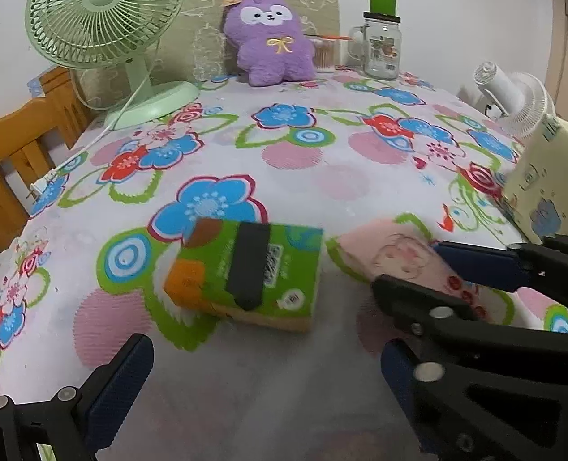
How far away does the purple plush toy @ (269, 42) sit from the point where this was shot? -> 37.8 cm
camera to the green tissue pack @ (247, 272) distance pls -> 12.2 cm
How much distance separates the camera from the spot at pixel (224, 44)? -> 45.8 cm
